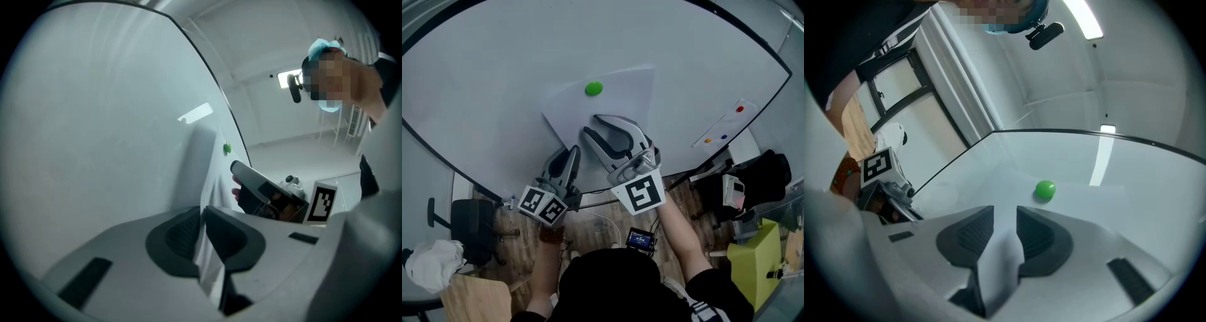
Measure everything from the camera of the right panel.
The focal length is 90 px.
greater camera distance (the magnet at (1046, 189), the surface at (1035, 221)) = the magnet at (1046, 189)
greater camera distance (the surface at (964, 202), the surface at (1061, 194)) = the surface at (964, 202)
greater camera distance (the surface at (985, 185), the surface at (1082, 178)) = the surface at (985, 185)
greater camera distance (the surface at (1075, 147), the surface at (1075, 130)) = the surface at (1075, 130)
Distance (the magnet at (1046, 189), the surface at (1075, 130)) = 20 cm
